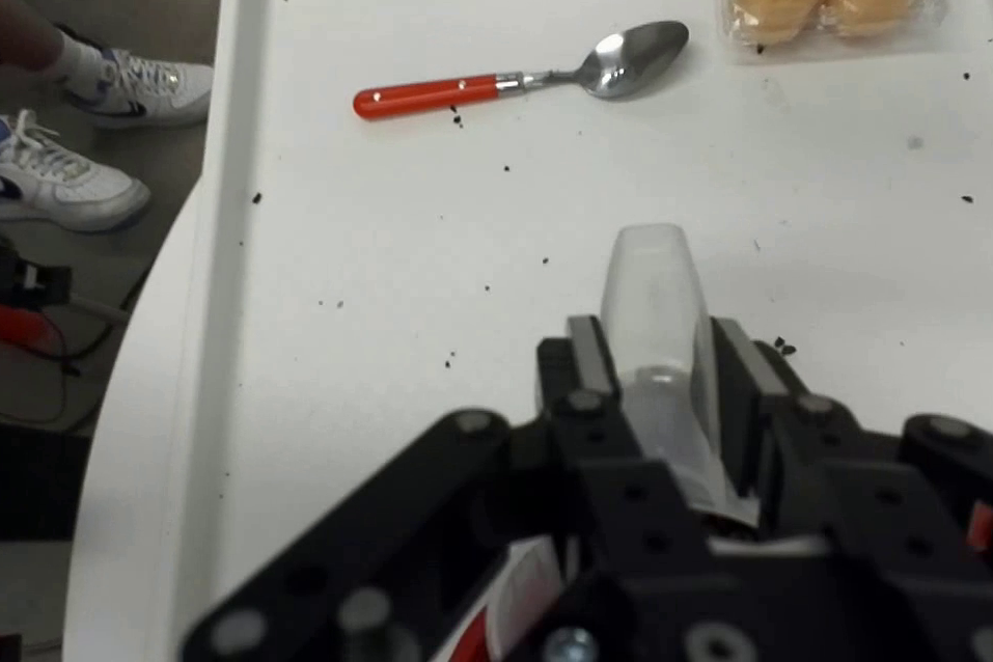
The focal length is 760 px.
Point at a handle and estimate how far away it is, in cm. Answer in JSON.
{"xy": [414, 98], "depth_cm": 43.6}
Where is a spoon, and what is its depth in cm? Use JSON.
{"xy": [631, 56], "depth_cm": 41.4}
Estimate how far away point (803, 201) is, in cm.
39.2
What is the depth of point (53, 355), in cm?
132.5
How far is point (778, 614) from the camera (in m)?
0.087
